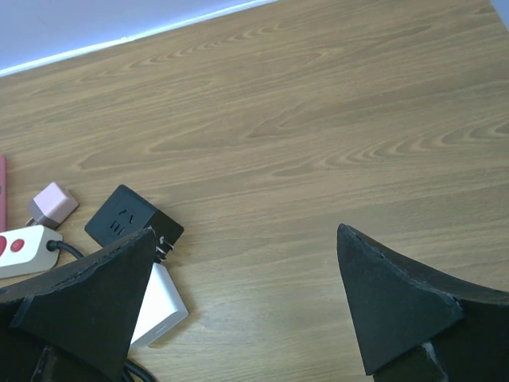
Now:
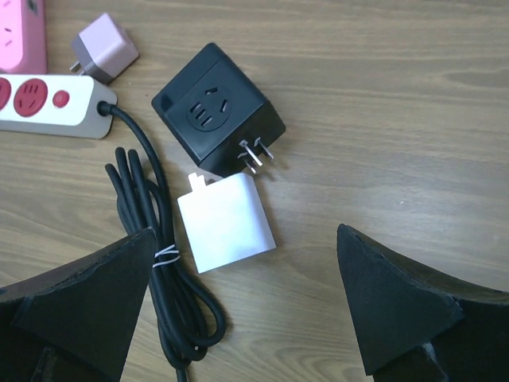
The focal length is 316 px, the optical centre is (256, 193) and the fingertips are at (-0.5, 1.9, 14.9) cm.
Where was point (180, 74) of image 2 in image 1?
[102, 207]
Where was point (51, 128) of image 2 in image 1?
[8, 269]
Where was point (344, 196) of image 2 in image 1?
[229, 263]
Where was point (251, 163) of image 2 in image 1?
[162, 256]
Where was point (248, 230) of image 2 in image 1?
[162, 301]
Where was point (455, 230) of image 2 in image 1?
[301, 264]
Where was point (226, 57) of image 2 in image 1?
[130, 191]
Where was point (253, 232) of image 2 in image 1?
[165, 301]
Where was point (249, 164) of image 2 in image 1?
[160, 258]
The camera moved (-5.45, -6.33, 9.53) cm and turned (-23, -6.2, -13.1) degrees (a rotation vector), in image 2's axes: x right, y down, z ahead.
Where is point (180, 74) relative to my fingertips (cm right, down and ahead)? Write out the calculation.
Same point in image 1: (102, 207)
Lens distortion: small
Without the rotation = (102, 207) rotated by (23, 6.2, 13.1) degrees = (147, 44)
Disparity in x = 147 - 180 = -33 px
Pixels from centre = 147 - 256 = -109 px
Depth = (focal length × move right - pixels from centre × move ahead) / disparity = (316 × (-5.45) - (-109) × 9.53) / (-33) = (-1722.2 - (-1038.77)) / (-33) = -683.43 / (-33) = 20.7 cm
Right of the camera = (x - centre x) × depth / focal length = (180 - 256) × 20.7 / 316 = -5.0 cm
Down from the camera = (y - centre y) × depth / focal length = (74 - 193) × 20.7 / 316 = -7.8 cm
Offset = (right, down, depth) - fingertips = (-5.0, -7.8, 20.7) - (-0.5, 1.9, 14.9) = (-4.5, -9.7, 5.8) cm
Between the fingers? no
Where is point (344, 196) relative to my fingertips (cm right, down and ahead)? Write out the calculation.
Same point in image 1: (229, 263)
Lens distortion: small
Without the rotation = (229, 263) rotated by (23, 6.2, 13.1) degrees = (263, 131)
Disparity in x = 263 - 344 = -81 px
Pixels from centre = 263 - 256 = 7 px
Depth = (focal length × move right - pixels from centre × move ahead) / disparity = (316 × (-5.45) - 7 × 9.53) / (-81) = (-1722.2 - 66.71) / (-81) = -1788.91 / (-81) = 22.1 cm
Right of the camera = (x - centre x) × depth / focal length = (344 - 256) × 22.1 / 316 = 6.2 cm
Down from the camera = (y - centre y) × depth / focal length = (196 - 193) × 22.1 / 316 = 0.2 cm
Offset = (right, down, depth) - fingertips = (6.2, 0.2, 22.1) - (-0.5, 1.9, 14.9) = (6.7, -1.7, 7.2) cm
Between the fingers? no
